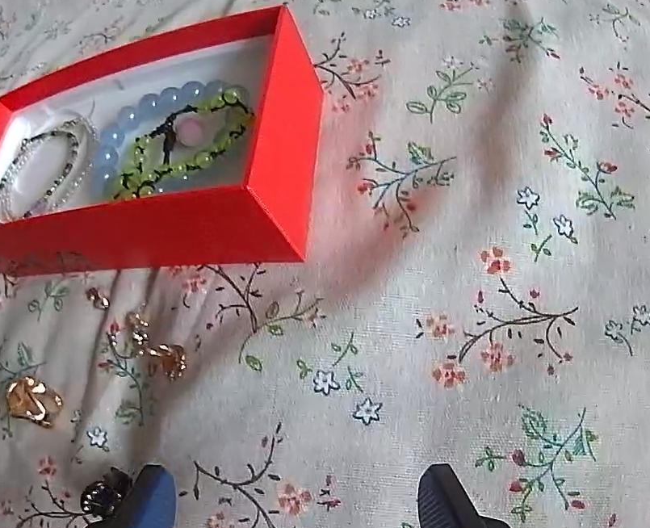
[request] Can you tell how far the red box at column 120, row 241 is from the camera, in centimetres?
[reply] 19.3 centimetres.
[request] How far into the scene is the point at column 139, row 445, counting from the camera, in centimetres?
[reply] 18.2 centimetres.
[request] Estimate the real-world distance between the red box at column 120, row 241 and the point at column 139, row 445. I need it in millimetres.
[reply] 84 millimetres.
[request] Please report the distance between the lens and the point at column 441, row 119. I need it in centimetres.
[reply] 21.4 centimetres.
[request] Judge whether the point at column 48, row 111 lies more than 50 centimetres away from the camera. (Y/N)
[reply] N.
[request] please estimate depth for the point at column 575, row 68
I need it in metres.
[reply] 0.210 metres.
